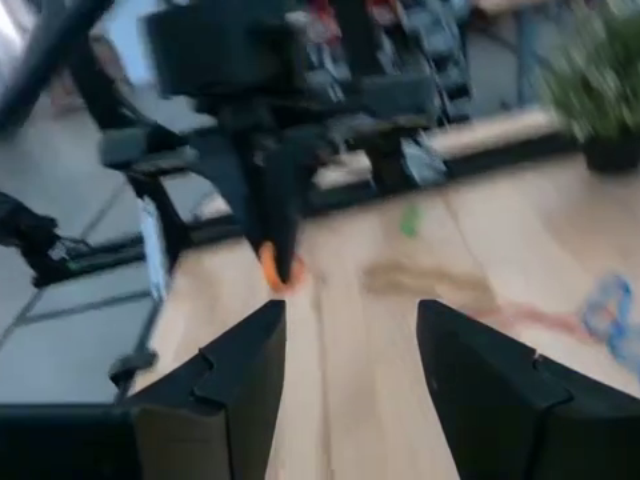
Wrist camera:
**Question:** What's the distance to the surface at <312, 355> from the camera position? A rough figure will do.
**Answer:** 46 cm

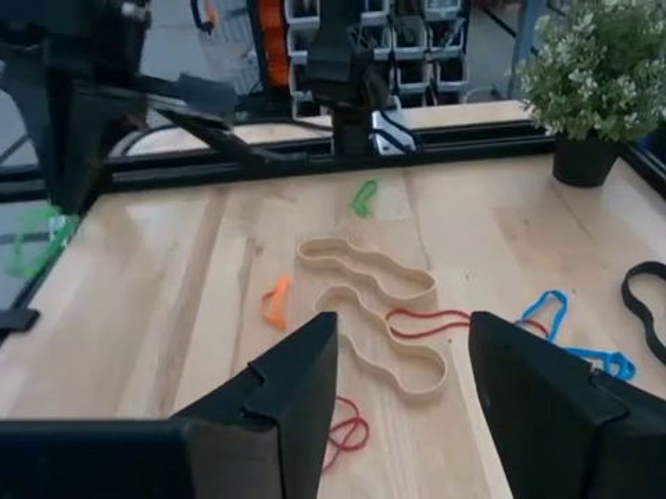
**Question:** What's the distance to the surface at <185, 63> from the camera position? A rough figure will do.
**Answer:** 337 cm

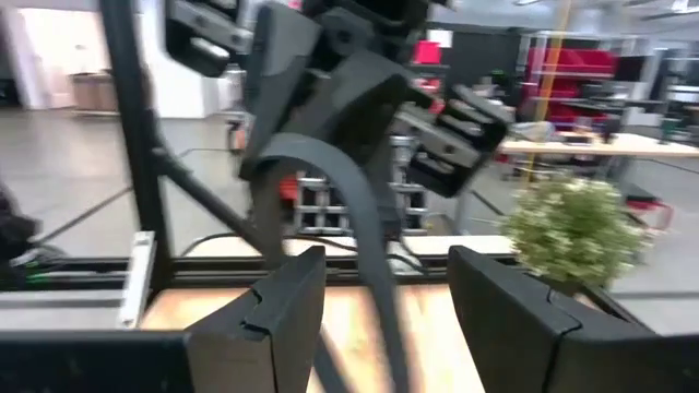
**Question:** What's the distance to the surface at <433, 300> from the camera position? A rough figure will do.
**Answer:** 58 cm

